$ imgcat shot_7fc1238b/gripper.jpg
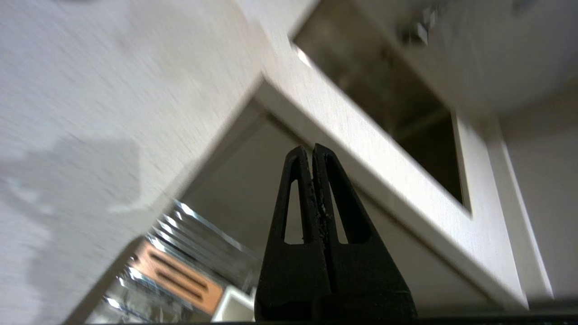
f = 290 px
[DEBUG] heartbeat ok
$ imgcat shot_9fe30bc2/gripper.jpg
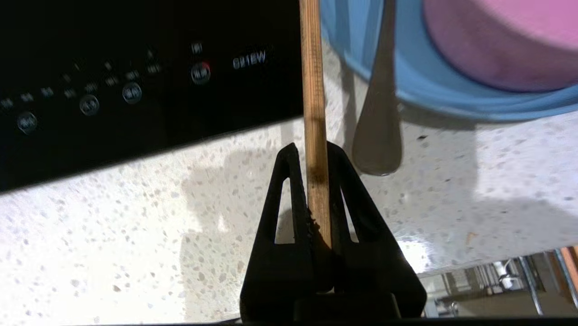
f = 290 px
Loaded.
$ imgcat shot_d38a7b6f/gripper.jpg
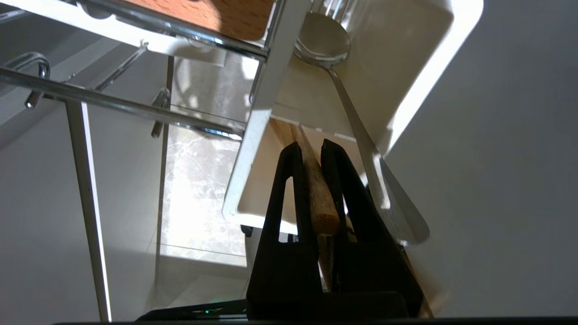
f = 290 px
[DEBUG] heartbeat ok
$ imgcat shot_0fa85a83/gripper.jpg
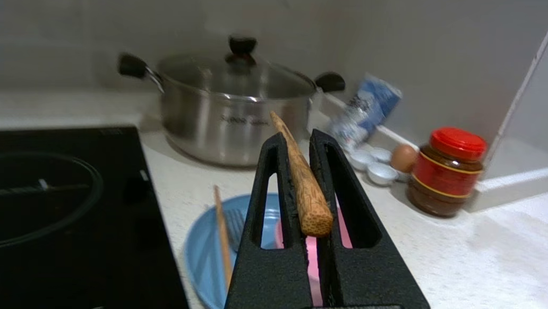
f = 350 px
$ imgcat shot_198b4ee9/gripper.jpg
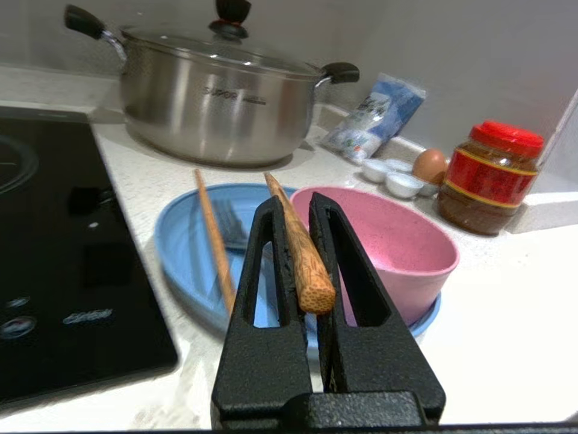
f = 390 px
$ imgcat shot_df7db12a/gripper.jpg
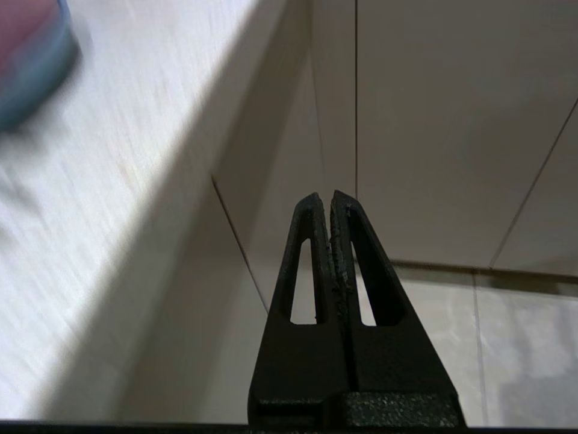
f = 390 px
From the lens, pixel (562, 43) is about 51.3 cm away.
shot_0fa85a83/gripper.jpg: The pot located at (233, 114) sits 47.0 cm from the camera.
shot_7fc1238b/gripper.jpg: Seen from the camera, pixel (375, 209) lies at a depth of 49.9 cm.
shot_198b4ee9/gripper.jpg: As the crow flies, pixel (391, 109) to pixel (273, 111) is 25.3 cm.
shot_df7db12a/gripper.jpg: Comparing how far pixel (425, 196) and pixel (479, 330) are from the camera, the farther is pixel (479, 330).
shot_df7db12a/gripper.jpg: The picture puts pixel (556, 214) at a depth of 75.9 cm.
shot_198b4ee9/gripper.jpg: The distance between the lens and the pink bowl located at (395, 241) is 29.6 cm.
